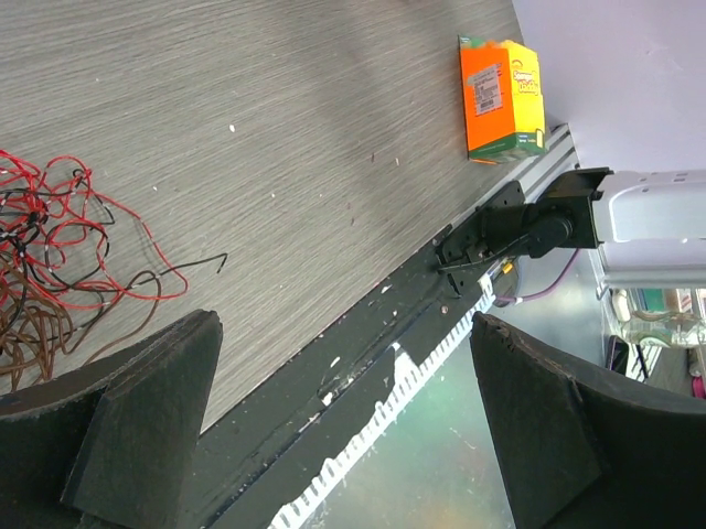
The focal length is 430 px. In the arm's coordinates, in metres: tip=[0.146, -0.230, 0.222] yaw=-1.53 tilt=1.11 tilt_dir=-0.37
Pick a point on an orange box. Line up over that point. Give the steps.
Orange box: at (503, 101)
Where the gripper would land: (166, 312)
Error right in the picture ≈ 0.346 m
Error up in the picture ≈ 0.239 m
Picture right, in the arm's axes = (cos(yaw), sin(yaw)) = (cos(-1.53), sin(-1.53)) = (0.041, -0.999)
Picture up, in the arm's axes = (-sin(yaw), cos(yaw)) = (0.999, 0.041)
Move = error right × picture right + error up × picture up = 0.346 × (0.041, -0.999) + 0.239 × (0.999, 0.041) = (0.253, -0.336) m
New position = tip + move = (0.146, -0.230) + (0.253, -0.336) = (0.399, -0.566) m
Distance to move = √(0.253² + (-0.336)²) = 0.421 m
Lined up to begin with (within 0.02 m)? 0.421 ≥ 0.02, so no
